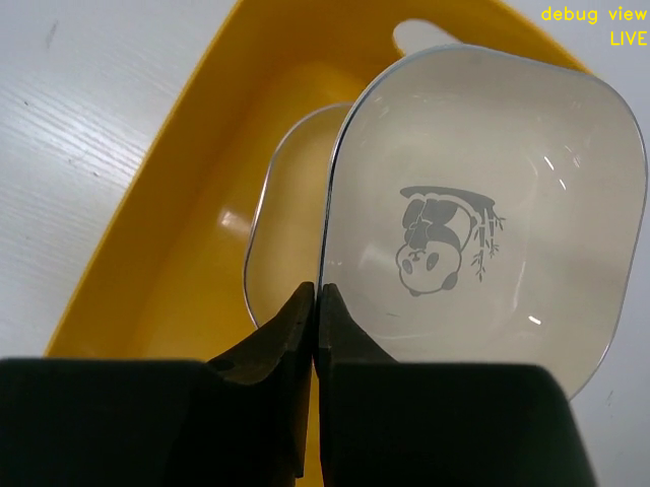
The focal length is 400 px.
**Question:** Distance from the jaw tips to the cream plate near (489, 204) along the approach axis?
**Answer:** Something like 4.7 centimeters.

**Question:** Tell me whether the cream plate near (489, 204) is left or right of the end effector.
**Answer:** Should be right.

